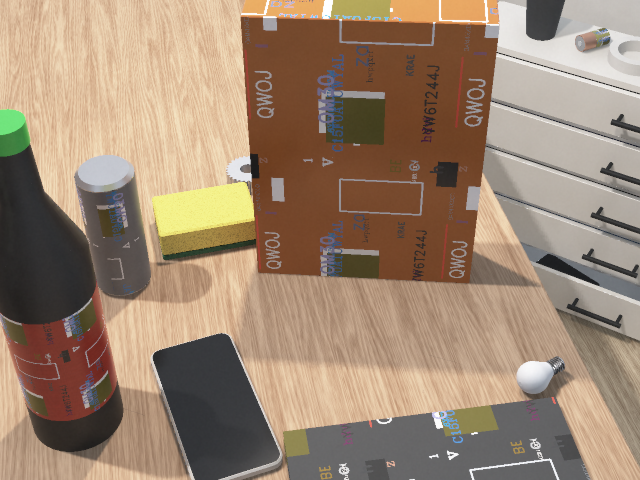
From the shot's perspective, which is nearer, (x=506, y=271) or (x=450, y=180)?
(x=450, y=180)

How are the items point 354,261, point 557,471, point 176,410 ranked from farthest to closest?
point 354,261, point 176,410, point 557,471

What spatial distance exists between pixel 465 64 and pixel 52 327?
1.257ft

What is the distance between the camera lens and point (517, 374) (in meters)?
0.87

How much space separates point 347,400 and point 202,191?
0.946 ft

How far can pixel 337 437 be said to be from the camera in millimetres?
831

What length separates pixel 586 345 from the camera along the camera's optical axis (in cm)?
220.5

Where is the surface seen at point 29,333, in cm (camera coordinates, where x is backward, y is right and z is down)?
(-74.5, -21.3, 6.8)

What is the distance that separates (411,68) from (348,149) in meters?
0.10

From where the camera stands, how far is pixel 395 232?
0.95 meters

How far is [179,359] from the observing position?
35.51 inches

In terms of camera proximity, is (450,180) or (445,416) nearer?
(445,416)

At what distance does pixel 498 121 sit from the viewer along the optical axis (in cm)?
211.0

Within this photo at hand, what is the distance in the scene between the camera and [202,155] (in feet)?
3.75

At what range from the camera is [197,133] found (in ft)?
3.86

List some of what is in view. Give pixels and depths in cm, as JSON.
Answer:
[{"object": "bottle", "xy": [52, 306], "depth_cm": 73.1}, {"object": "bulb", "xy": [538, 374], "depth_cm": 86.1}]

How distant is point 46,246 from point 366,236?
338mm

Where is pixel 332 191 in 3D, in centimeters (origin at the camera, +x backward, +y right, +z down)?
(-92.2, 1.1, -4.4)
